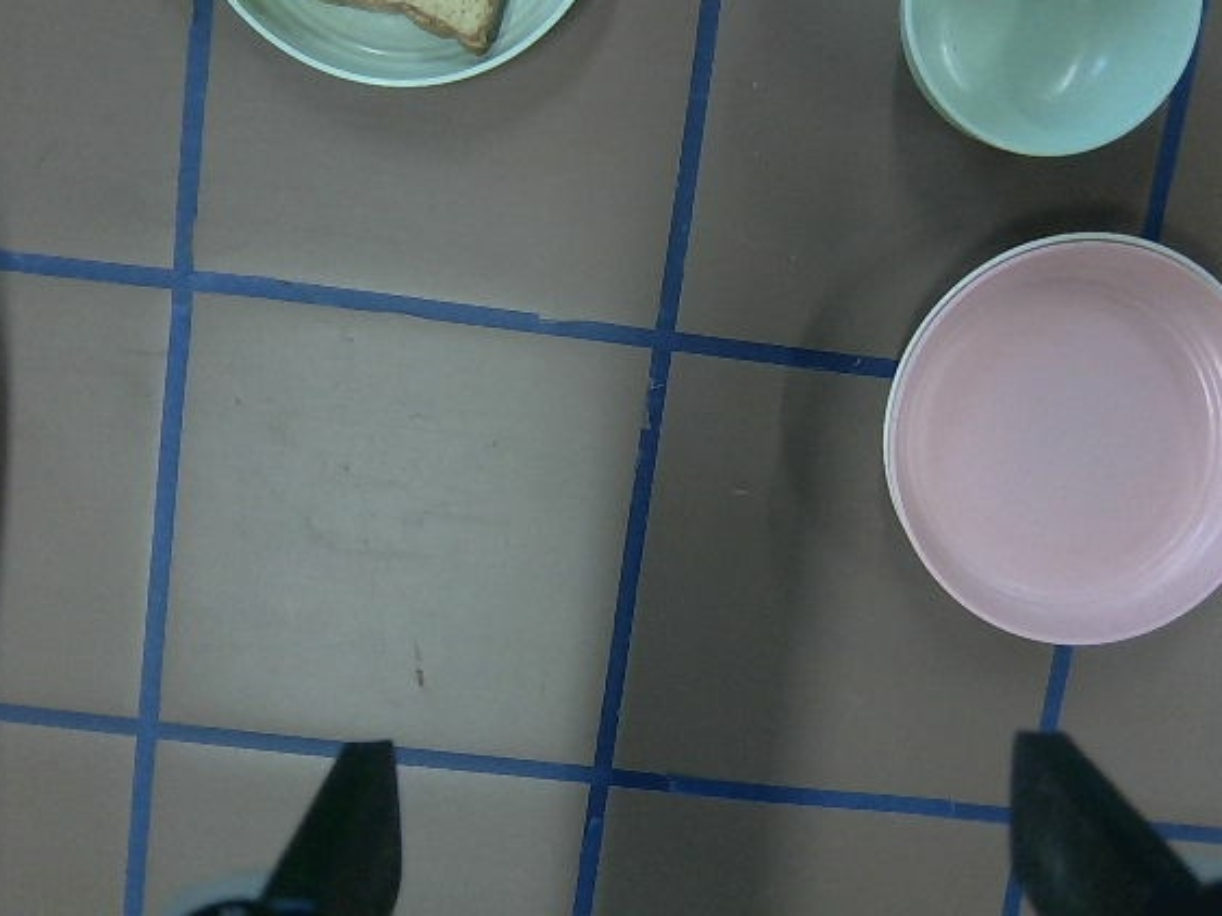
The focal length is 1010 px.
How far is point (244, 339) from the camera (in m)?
0.51
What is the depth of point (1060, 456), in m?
0.53
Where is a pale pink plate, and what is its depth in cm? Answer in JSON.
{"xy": [1084, 415], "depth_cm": 52.7}
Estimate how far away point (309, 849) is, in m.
0.12
